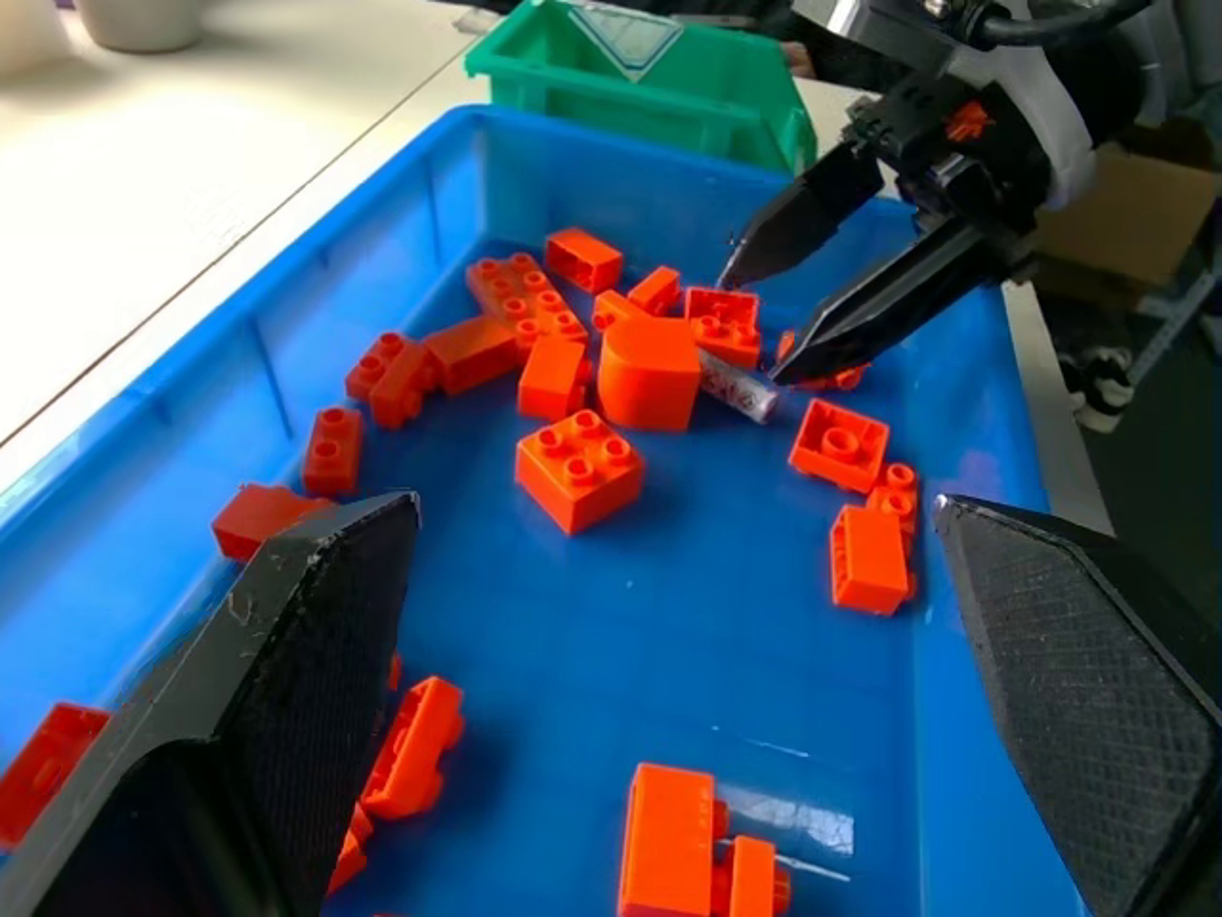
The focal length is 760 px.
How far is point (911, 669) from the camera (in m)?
0.22
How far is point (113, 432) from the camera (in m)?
0.17
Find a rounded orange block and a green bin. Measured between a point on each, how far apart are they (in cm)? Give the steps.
Rounded orange block: pixel (652, 362), depth ≈ 25.3 cm
Green bin: pixel (697, 113), depth ≈ 32.3 cm
Difference across the image ≈ 12.0 cm
Depth difference = 32.3 − 25.3 = 7.0 cm
Straight-line distance = √(difference across the image² + depth difference²) = √(12.0² + 7.0²) = 13.9 cm
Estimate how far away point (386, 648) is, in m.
0.08
